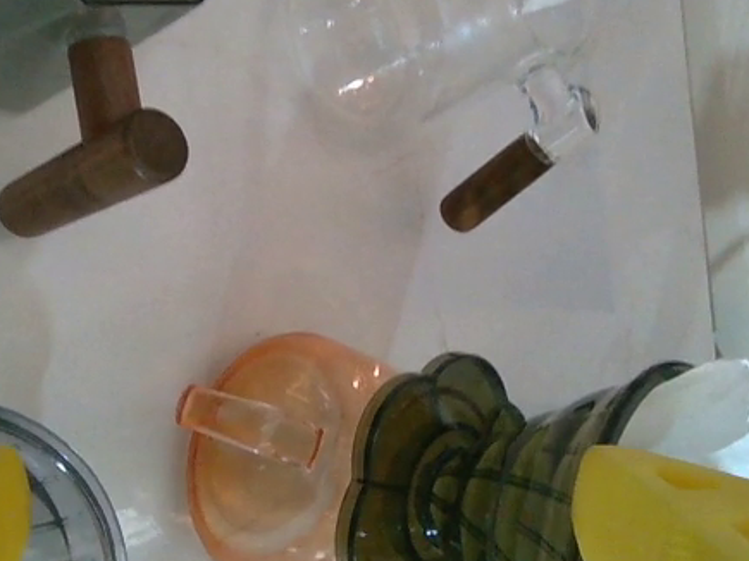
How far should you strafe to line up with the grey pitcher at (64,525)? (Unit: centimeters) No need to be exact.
6 cm left
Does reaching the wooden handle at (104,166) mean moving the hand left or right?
left
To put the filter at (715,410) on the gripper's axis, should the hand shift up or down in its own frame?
down
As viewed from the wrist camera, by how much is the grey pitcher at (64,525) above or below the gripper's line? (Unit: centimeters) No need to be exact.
6 cm down
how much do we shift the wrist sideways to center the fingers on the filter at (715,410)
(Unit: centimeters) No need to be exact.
10 cm right
